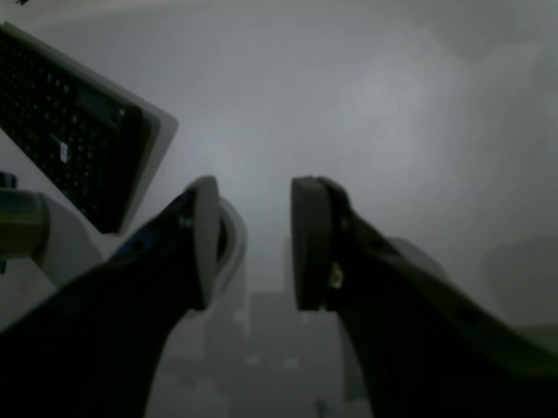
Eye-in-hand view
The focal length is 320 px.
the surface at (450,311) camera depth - 62 millimetres.
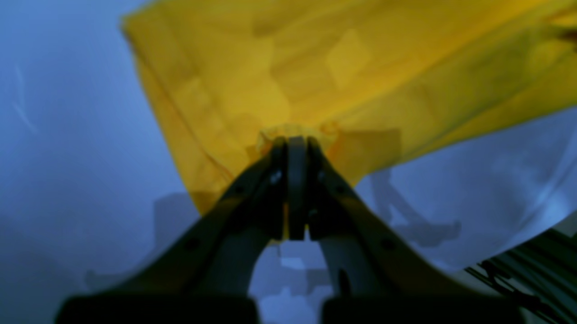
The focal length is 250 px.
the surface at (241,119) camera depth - 160 millimetres.
